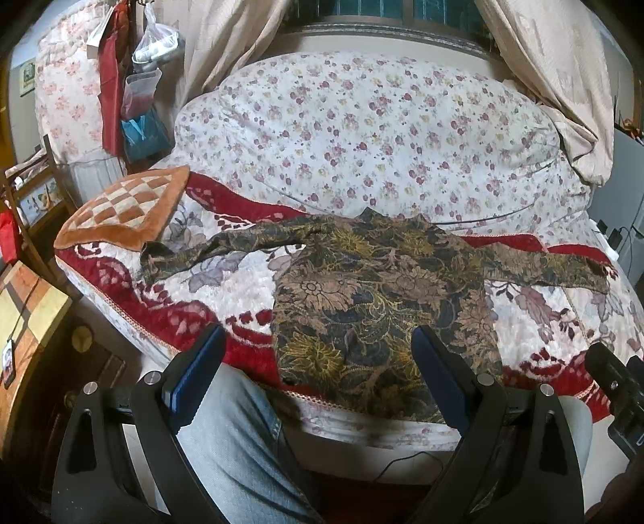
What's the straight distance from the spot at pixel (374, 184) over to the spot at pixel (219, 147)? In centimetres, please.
54.3 cm.

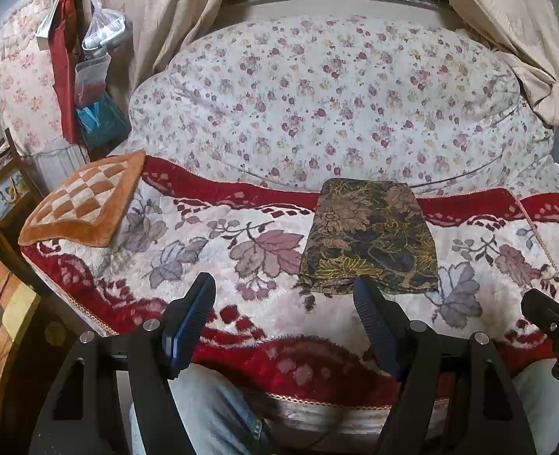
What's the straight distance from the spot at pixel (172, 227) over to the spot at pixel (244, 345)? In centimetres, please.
36.0 cm.

